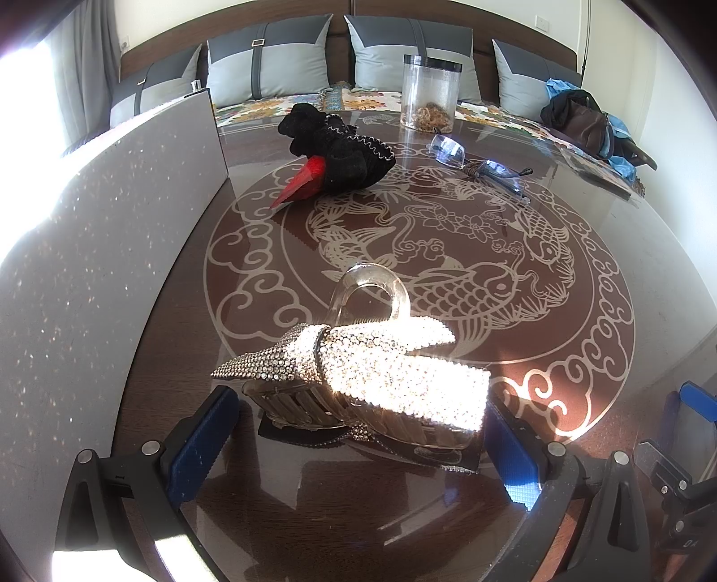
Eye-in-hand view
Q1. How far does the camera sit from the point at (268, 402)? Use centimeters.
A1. 9.4 centimeters or so.

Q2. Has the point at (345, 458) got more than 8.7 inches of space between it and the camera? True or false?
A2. False.

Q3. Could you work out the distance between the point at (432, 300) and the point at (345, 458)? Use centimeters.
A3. 9.2 centimeters

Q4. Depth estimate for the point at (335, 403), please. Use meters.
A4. I'd say 0.086 meters.

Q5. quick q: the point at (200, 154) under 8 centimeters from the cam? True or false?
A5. False.

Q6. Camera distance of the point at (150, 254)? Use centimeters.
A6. I'd say 13.5 centimeters.

